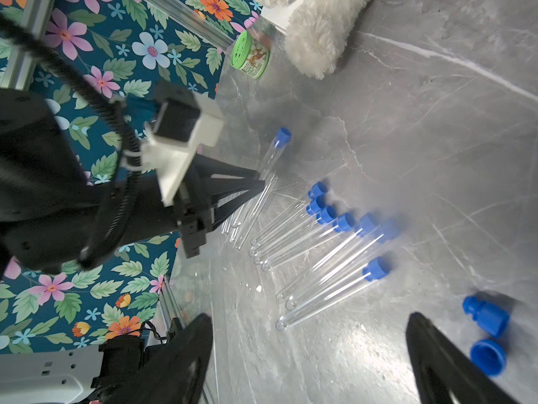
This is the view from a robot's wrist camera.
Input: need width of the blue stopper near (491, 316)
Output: Approximately 1.5 centimetres
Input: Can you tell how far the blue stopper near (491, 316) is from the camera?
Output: Approximately 13.2 centimetres
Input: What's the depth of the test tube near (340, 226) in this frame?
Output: Approximately 22.4 centimetres
